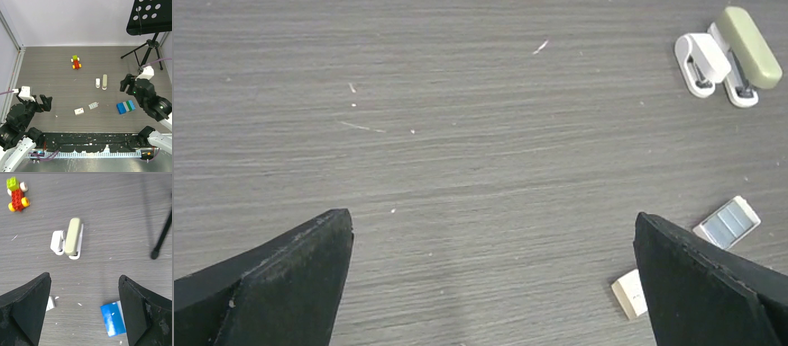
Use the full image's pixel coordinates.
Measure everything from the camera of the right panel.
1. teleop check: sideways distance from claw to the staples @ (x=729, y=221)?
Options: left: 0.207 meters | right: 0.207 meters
right: 0.207 meters
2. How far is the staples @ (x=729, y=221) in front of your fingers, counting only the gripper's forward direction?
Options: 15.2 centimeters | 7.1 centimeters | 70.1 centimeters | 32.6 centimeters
15.2 centimeters
